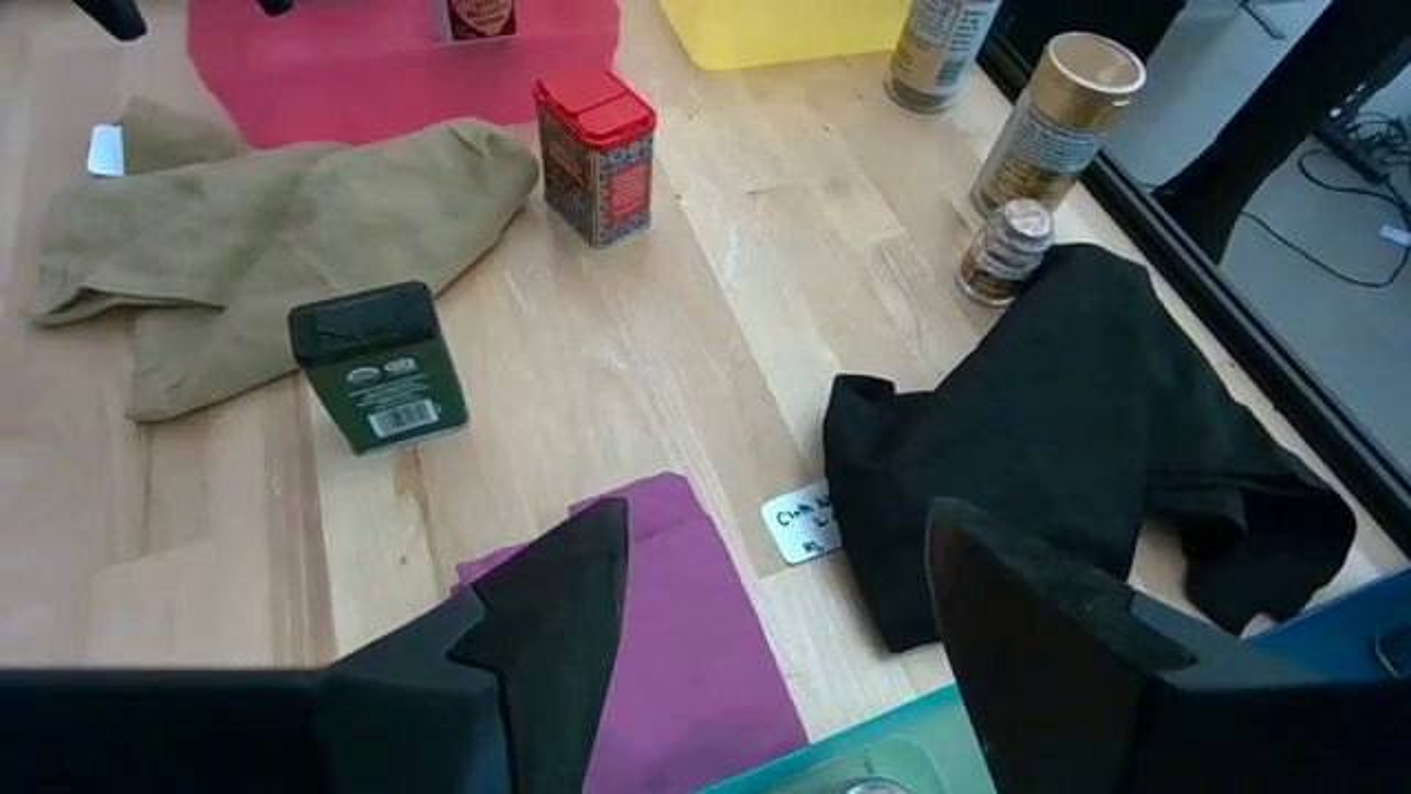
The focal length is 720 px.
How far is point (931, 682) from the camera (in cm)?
32.7
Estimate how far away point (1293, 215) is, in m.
1.958
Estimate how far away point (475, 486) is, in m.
0.352
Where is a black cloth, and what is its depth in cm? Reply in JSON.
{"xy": [1081, 431], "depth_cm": 36.5}
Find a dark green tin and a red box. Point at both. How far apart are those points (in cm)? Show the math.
Dark green tin: pixel (364, 338), depth ≈ 29.4 cm
Red box: pixel (596, 113), depth ≈ 38.6 cm
Gap in the image plane ≈ 15.3 cm
Depth gap = 38.6 - 29.4 = 9.2 cm
Straight-line distance = sqrt(gap in the image plane^2 + depth gap^2) = sqrt(15.3^2 + 9.2^2) = 17.9 cm
